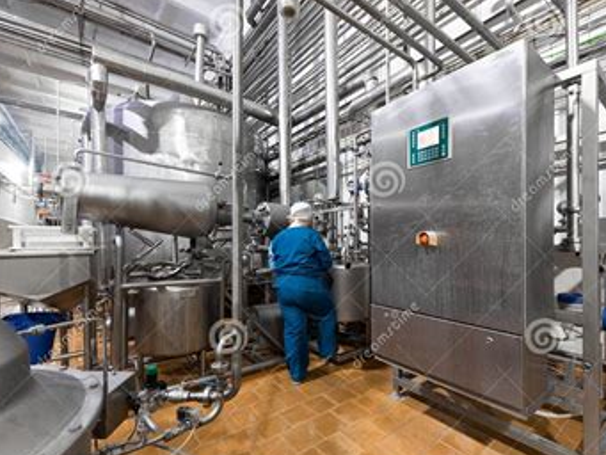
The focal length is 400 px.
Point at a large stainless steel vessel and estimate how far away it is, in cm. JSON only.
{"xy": [175, 319], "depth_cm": 346.5}
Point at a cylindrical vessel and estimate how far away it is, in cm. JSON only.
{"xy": [144, 203], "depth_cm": 323.5}
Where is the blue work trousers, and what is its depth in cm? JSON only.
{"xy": [299, 319], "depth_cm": 371.6}
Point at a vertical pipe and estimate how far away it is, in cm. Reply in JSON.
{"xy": [285, 98], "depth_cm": 451.7}
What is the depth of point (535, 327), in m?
2.230
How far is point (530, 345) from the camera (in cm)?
221.3
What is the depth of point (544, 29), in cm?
351.1
